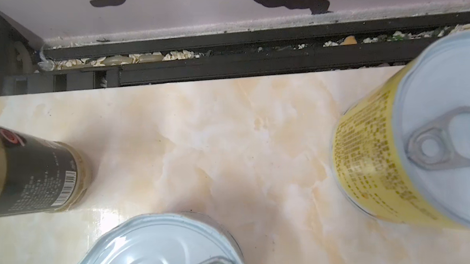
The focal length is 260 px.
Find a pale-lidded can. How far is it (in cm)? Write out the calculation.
Pixel: (460, 147)
Edge pixels: (458, 34), (458, 227)
Size in the image = 227 - 34 = 193 px
Actual size ≈ 7.2 cm
Depth = focal length × actual size / size in the image = 260 × 7.2 / 193 = 9.7 cm
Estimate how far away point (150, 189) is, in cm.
16.3
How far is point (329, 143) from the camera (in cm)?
16.3
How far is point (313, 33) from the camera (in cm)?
22.5
